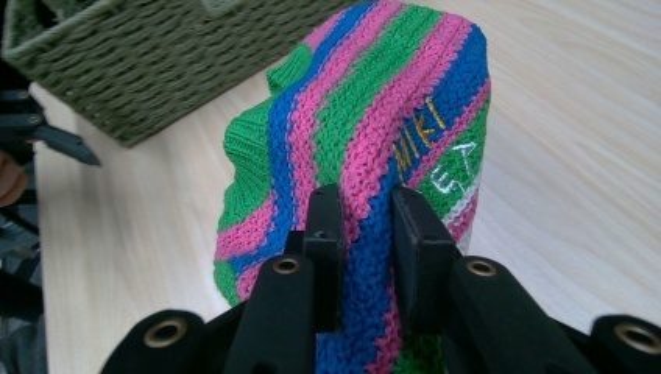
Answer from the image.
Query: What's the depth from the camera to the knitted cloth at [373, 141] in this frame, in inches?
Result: 3.8 inches
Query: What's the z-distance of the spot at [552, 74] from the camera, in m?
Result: 0.270 meters
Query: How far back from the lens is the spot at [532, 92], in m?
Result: 0.267 meters
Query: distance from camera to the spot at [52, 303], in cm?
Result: 28.8 centimeters
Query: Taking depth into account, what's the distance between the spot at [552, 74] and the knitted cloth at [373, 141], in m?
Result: 0.252 meters
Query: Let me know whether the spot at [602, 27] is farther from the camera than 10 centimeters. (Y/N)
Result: Y
